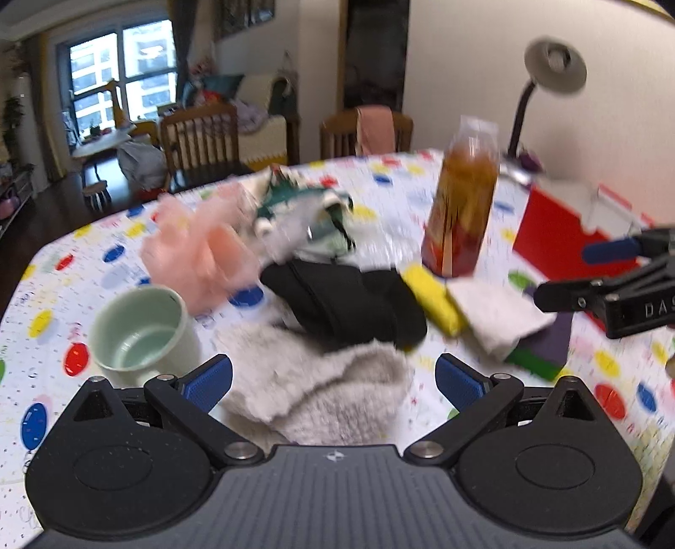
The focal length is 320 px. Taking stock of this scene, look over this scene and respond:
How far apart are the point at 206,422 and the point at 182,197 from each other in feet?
1.756

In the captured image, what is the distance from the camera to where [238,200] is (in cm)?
30.4

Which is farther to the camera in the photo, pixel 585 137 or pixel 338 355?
pixel 585 137

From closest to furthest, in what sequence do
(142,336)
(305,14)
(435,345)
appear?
(142,336)
(435,345)
(305,14)

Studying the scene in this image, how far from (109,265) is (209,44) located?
14.484 feet

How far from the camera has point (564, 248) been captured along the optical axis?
0.316 metres

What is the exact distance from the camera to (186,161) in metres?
1.525

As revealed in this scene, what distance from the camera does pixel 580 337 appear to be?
27.6 cm

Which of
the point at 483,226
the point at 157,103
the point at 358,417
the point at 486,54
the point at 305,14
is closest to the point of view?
the point at 358,417

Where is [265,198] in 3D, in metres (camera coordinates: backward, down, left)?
(-0.466, -0.124, 0.106)

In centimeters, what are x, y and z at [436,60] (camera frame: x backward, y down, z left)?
(-90.2, -79.8, -36.9)

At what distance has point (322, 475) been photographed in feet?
0.165

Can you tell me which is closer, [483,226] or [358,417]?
[358,417]

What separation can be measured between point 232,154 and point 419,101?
3.448 ft

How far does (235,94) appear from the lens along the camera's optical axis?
2179mm

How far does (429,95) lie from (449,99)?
0.324 feet

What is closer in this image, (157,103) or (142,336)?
(142,336)

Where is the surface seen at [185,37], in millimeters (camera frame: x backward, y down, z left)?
(-2950, -3251, 2004)

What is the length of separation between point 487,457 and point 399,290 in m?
0.228

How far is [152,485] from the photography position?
0.134 feet

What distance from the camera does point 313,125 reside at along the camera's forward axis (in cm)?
196.6

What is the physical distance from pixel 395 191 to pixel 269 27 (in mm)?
2209

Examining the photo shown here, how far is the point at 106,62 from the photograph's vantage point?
2611 millimetres
